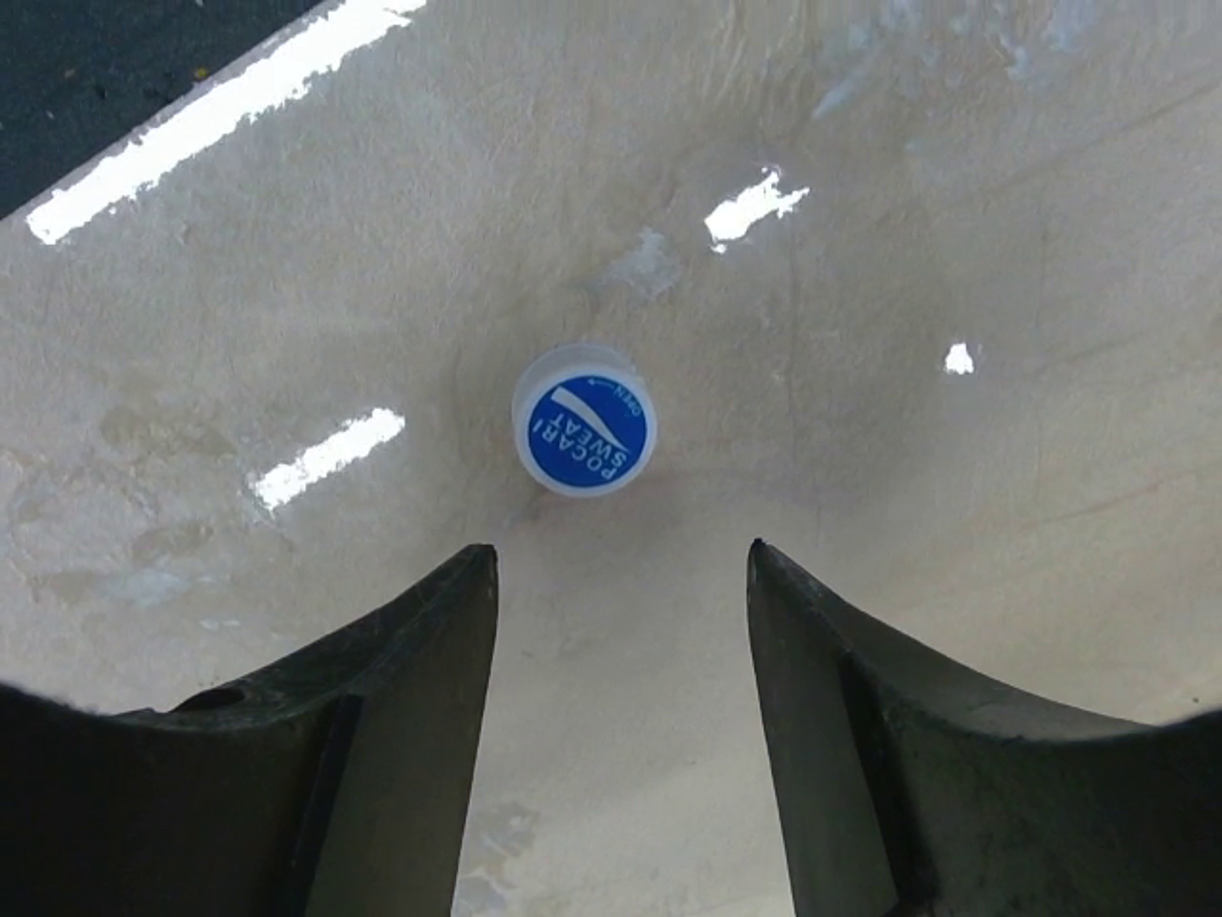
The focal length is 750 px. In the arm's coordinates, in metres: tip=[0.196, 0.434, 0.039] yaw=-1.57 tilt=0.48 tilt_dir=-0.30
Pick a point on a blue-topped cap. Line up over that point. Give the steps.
Blue-topped cap: at (583, 426)
Going straight down, the gripper lands at: (600, 495)
Offset right in the image ≈ -0.005 m
Offset up in the image ≈ 0.022 m
Image right, in the arm's axes = (cos(yaw), sin(yaw)) = (cos(-1.57), sin(-1.57)) = (0.001, -1.000)
Image up, in the arm's axes = (-sin(yaw), cos(yaw)) = (1.000, 0.001)
Move = offset right * image right + offset up * image up = -0.005 * (0.001, -1.000) + 0.022 * (1.000, 0.001) = (0.022, 0.005) m
Target = tip + move = (0.196, 0.434) + (0.022, 0.005) = (0.218, 0.439) m
Distance to move = sqrt(0.022^2 + 0.005^2) = 0.023 m
Lined up before moving (within 0.02 m)? 0.023 >= 0.02, so no
